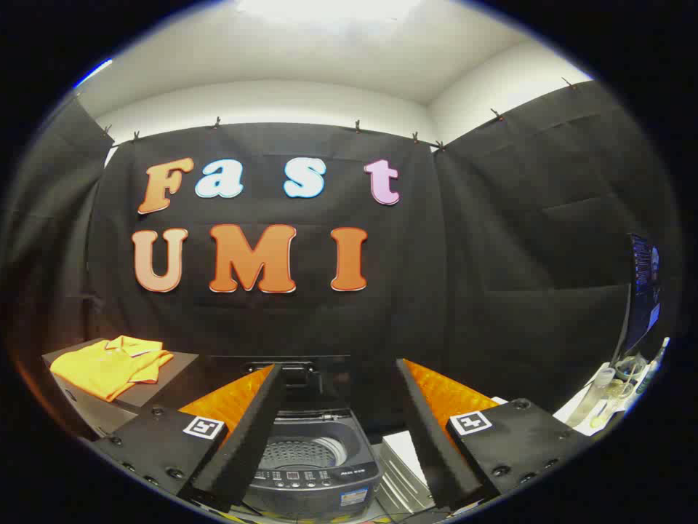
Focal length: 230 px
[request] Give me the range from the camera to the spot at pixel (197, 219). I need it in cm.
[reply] around 88.9 cm
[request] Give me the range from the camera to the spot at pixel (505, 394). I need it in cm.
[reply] around 72.8 cm
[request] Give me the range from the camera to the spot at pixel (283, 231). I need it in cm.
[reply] around 99.3 cm
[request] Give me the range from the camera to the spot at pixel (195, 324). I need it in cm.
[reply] around 83.8 cm
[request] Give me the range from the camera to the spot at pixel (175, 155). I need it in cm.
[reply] around 87.2 cm
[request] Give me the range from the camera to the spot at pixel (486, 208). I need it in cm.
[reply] around 101.6 cm
